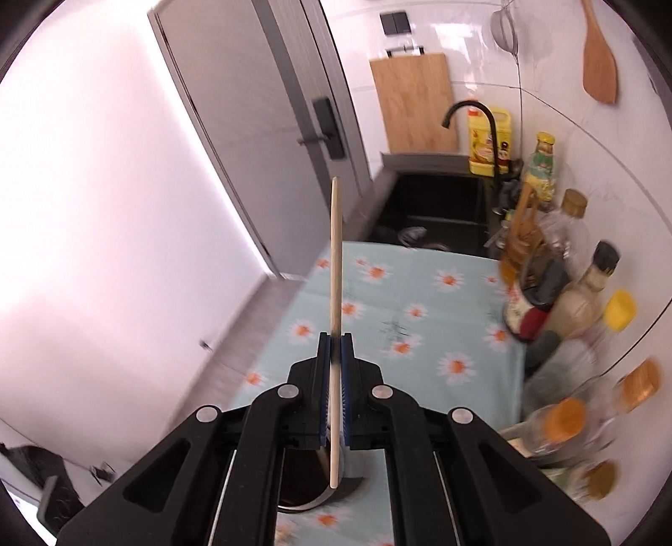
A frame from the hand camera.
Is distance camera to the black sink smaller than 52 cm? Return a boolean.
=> False
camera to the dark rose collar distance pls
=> Not in frame
